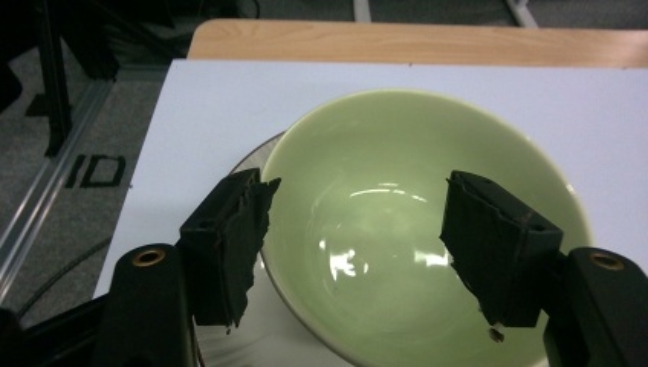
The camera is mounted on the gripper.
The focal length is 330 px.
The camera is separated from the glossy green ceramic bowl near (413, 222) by 18 cm.
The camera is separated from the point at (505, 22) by 147 cm.
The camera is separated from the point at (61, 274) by 77 cm.
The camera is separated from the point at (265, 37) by 33 cm.
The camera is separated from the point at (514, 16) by 148 cm.
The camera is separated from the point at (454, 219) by 9 cm.
